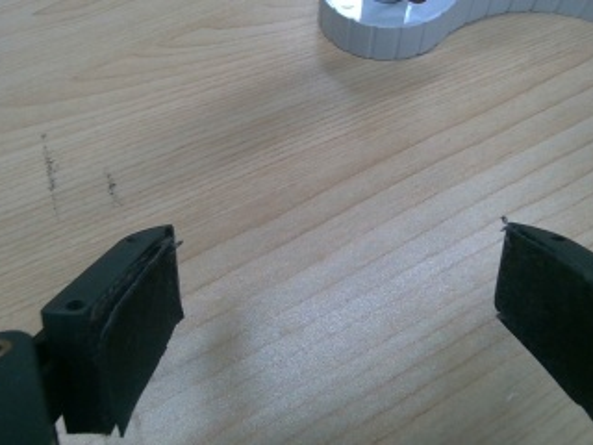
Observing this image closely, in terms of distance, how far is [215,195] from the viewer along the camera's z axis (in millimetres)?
143

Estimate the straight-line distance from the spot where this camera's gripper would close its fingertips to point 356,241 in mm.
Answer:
22

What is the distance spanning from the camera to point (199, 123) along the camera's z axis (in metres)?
0.16

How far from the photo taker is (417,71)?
165 mm

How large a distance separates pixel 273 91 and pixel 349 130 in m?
0.04

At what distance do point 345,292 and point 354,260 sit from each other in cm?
1.1

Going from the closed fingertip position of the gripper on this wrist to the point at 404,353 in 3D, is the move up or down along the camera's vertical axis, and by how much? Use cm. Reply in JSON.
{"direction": "down", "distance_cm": 3.0}

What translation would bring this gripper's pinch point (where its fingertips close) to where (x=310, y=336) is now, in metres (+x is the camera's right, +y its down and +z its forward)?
(-0.005, 0.026, 0.006)

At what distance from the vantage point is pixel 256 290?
0.416 ft

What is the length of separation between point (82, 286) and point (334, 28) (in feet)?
0.48

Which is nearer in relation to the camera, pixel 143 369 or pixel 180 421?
pixel 143 369

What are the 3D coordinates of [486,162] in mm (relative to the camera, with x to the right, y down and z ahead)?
(68, -22, 144)

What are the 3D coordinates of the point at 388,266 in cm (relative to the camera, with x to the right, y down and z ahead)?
(2.9, 1.4, 12.8)

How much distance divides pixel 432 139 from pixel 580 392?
97mm

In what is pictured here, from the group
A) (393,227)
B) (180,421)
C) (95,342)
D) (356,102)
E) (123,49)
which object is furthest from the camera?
(123,49)

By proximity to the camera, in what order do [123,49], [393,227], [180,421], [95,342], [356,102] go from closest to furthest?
[95,342] < [180,421] < [393,227] < [356,102] < [123,49]

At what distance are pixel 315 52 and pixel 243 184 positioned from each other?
0.232 feet

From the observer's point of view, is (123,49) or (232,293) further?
(123,49)

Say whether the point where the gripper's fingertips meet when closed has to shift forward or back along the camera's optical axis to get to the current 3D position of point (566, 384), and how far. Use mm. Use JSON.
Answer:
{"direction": "back", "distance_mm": 37}

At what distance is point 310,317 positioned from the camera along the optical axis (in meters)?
0.12

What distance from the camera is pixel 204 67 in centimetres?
17.2

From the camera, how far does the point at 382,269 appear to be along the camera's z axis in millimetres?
127

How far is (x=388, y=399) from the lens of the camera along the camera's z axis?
11.1 centimetres

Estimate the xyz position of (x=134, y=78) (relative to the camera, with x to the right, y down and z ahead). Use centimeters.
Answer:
(-7.0, -6.2, 17.1)

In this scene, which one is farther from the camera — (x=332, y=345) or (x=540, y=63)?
(x=540, y=63)

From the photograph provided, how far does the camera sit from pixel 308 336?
119 mm

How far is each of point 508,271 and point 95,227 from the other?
128 mm
